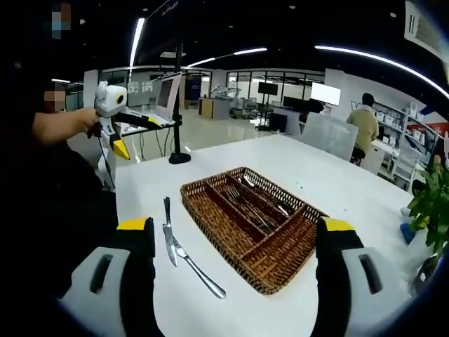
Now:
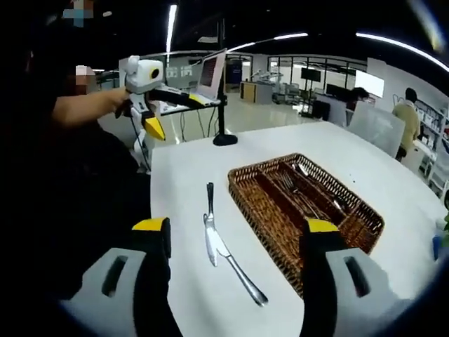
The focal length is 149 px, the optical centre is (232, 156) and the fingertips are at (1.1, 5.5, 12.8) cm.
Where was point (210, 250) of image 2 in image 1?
[171, 253]
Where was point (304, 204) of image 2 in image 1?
[250, 211]
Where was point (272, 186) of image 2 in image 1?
[218, 197]
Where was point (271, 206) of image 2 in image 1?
[219, 214]
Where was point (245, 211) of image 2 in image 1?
[196, 220]
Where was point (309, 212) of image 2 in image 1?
[254, 217]
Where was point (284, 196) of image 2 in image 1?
[229, 205]
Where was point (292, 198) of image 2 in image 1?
[237, 206]
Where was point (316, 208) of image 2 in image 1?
[262, 214]
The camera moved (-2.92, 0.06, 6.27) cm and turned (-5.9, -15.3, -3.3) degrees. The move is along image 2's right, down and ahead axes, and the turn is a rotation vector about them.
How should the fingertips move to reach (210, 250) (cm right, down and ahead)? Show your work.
Same point in image 1: (171, 253)
Lens distortion: too large to triangulate
Depth by eye: about 23.5 cm
Right of the camera: about -4.1 cm
Down from the camera: about 17.5 cm
Offset = (right, down, depth) - fingertips = (-4.1, 17.5, 23.5) - (1.1, 5.5, 12.8) = (-5.2, 12.0, 10.7) cm
Between the fingers? no
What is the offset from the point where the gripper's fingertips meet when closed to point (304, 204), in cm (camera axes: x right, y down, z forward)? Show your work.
Same point in image 1: (250, 211)
Lens distortion: too large to triangulate
Depth by eye: about 31.9 cm
Right of the camera: about 17.6 cm
Down from the camera: about 11.8 cm
Offset = (right, down, depth) - fingertips = (17.6, 11.8, 31.9) - (1.1, 5.5, 12.8) = (16.5, 6.3, 19.1) cm
Between the fingers? no
